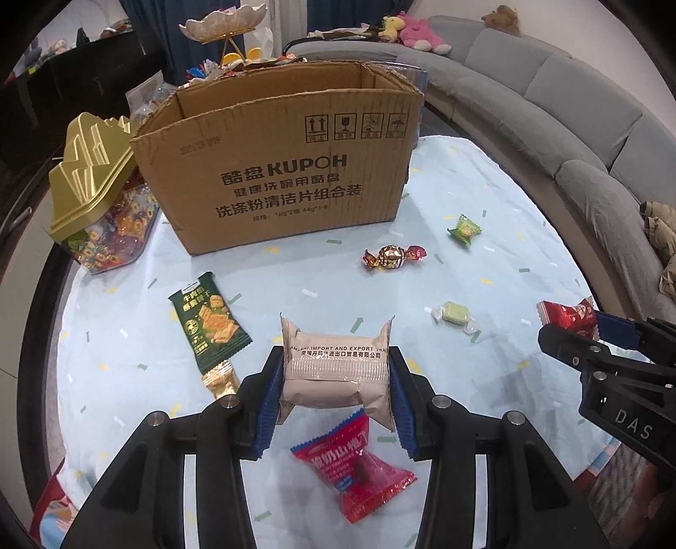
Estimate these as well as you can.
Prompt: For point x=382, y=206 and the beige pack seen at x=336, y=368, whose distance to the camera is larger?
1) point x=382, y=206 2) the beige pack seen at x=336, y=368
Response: 1)

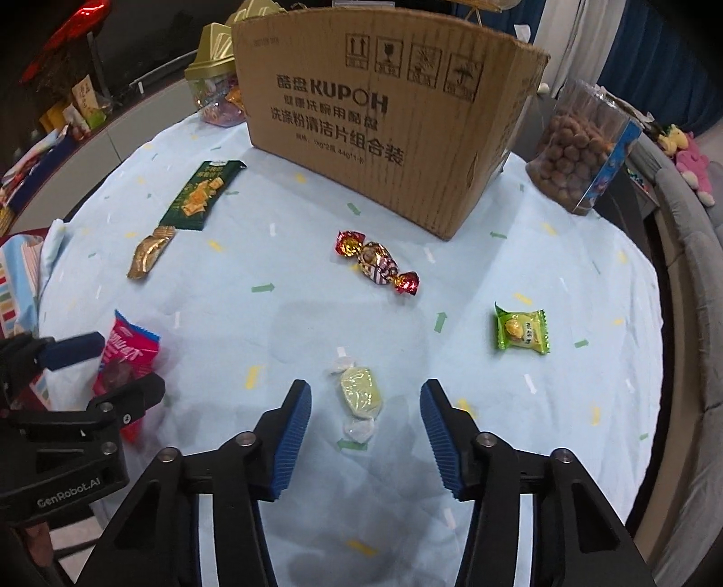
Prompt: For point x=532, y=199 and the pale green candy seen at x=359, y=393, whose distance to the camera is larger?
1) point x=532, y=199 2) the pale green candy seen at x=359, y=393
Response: 1)

